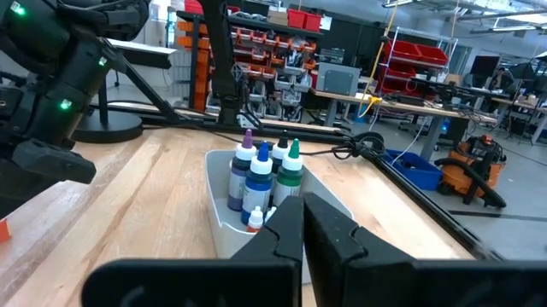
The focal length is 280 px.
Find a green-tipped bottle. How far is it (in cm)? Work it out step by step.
Position in the image: (289, 173)
Opposite edges: (279, 171), (301, 175)
Apparent size = √((301 − 279)² + (175 − 171)²) = 22 px
Physical size ≈ 3.1 cm
Depth = focal length × physical size / apparent size = 280 × 3.1 / 22 = 39.5 cm
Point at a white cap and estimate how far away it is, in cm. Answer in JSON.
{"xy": [257, 216], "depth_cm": 32.6}
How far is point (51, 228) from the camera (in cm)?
32.0
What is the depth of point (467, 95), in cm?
317.4
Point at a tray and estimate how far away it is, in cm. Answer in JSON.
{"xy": [231, 237], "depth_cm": 24.7}
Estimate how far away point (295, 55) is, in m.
2.118
